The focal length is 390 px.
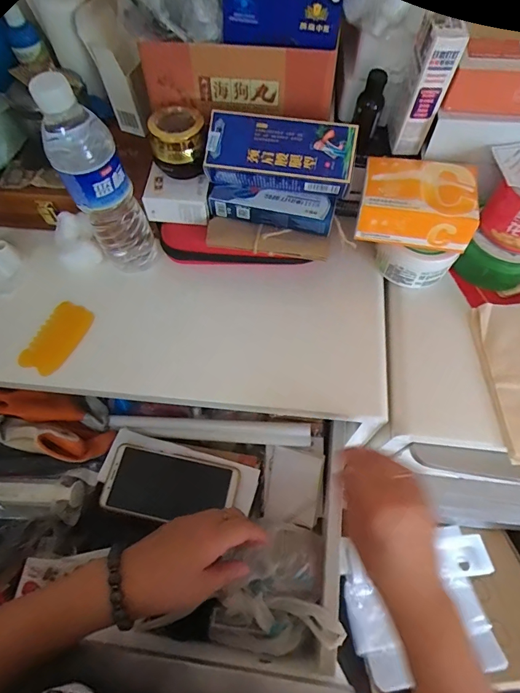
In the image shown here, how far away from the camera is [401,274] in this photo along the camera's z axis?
46.6 centimetres

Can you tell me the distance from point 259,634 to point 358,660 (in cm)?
64.0

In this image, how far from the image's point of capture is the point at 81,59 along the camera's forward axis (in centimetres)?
44.8

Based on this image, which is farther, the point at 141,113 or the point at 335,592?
the point at 141,113

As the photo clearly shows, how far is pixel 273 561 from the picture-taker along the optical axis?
41.5 centimetres

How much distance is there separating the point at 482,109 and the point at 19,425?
25.42 inches

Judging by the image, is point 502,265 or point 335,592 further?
point 502,265

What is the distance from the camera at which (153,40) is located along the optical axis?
0.376 metres

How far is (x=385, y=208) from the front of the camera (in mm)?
395

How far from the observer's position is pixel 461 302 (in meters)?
0.461

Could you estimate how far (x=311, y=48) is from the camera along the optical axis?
37.4 centimetres

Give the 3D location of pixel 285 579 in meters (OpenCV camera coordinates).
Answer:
(0.027, 0.246, 0.411)

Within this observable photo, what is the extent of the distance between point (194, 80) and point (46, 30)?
0.183m

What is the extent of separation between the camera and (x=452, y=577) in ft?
2.998

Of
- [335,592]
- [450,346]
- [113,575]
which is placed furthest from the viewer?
[450,346]

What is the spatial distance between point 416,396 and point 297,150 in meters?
0.290

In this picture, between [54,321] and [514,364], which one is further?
[54,321]

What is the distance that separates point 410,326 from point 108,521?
17.91 inches

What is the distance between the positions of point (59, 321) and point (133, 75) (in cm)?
29.6

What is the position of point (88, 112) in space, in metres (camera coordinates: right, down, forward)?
(-0.149, -0.204, 0.341)

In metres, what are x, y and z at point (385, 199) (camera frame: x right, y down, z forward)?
(0.128, -0.150, 0.396)

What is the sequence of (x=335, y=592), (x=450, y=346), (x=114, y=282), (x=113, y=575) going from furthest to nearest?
(x=114, y=282)
(x=450, y=346)
(x=335, y=592)
(x=113, y=575)

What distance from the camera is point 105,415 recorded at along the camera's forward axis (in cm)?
52.1
